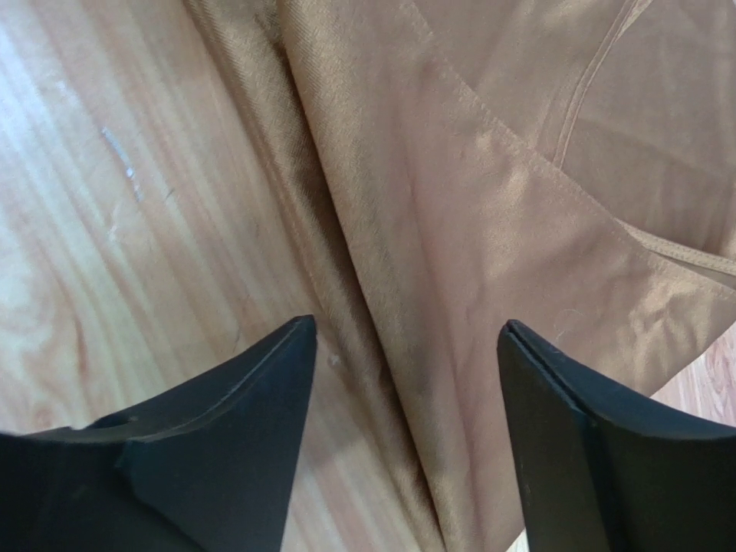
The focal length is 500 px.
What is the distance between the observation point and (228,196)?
14.1 centimetres

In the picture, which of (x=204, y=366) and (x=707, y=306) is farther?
(x=707, y=306)

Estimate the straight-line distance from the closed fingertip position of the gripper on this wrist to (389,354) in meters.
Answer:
0.015

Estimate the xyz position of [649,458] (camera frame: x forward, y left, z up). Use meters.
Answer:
(0.051, -0.031, -0.020)

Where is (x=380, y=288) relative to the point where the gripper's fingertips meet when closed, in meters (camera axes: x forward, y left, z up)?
(0.002, 0.007, 0.013)

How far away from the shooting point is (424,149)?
6.57 inches

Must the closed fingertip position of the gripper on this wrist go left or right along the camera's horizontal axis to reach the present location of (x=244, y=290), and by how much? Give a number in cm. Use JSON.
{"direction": "left", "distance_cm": 4.7}

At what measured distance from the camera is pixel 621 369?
0.238m

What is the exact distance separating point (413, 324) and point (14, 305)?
0.105 meters

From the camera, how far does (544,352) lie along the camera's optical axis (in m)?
0.110

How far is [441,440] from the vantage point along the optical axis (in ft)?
0.567

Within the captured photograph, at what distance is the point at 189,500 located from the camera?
6.8 centimetres

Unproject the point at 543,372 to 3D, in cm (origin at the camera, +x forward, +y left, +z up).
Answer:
(9.6, -3.5, -1.9)

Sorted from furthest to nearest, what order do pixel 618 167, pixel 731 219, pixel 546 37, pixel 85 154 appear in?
pixel 731 219 → pixel 618 167 → pixel 546 37 → pixel 85 154

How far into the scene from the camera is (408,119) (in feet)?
0.530

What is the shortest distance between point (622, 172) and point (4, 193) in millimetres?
232

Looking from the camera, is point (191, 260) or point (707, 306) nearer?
point (191, 260)

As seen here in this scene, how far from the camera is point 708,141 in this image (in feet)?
0.851

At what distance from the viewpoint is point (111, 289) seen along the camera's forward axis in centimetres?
13.0

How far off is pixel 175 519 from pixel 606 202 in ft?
0.708

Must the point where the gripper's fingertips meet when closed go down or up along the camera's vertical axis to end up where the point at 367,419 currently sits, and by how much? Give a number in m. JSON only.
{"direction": "down", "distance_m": 0.032}

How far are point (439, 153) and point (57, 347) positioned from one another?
0.411ft

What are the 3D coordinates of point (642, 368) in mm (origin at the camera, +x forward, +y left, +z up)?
(247, -144, -48)

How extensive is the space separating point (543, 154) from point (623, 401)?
0.140 m

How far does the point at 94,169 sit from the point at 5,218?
0.022 metres

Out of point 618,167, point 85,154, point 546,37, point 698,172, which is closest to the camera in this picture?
point 85,154

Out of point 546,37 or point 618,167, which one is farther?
point 618,167
